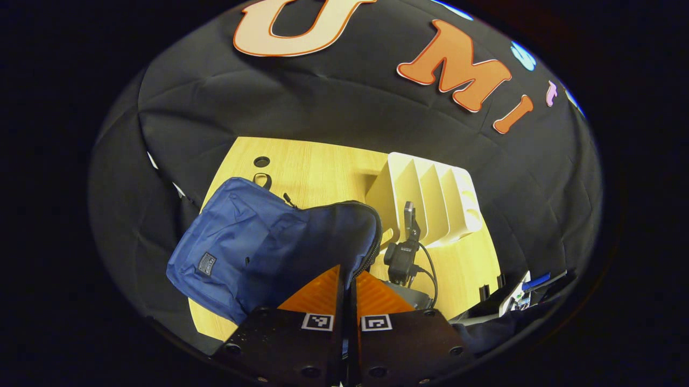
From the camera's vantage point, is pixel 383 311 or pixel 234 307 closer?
pixel 383 311

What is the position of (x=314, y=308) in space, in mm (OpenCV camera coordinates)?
(-17, 71, 78)

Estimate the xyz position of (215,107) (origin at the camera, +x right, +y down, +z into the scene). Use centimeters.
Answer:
(-40.7, -32.7, 35.5)

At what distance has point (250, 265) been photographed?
268 millimetres

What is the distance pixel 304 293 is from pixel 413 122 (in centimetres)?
62.7

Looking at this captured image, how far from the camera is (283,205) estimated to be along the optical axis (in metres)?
0.36

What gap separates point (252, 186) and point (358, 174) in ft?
1.21

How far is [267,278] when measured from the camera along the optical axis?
0.26 metres

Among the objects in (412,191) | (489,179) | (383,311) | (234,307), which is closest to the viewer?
(383,311)

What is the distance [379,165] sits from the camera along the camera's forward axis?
66.3cm

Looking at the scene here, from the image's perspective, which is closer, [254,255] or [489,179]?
[254,255]

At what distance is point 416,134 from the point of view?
1.925 ft

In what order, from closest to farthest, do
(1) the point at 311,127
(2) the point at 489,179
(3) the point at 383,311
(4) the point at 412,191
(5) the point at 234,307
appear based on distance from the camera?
(3) the point at 383,311 < (5) the point at 234,307 < (4) the point at 412,191 < (1) the point at 311,127 < (2) the point at 489,179

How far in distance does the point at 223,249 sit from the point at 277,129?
48.5cm

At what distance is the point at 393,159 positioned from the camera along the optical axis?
43.7 centimetres

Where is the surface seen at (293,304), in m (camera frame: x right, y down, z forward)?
(-0.029, 0.070, 0.079)

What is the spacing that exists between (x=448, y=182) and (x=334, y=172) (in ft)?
1.27

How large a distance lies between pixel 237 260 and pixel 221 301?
4.13 inches

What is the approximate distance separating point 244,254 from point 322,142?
0.53 metres

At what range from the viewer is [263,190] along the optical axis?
353 millimetres

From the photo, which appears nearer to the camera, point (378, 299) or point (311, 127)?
point (378, 299)

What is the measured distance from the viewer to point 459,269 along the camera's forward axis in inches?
18.19

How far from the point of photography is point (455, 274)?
447 mm
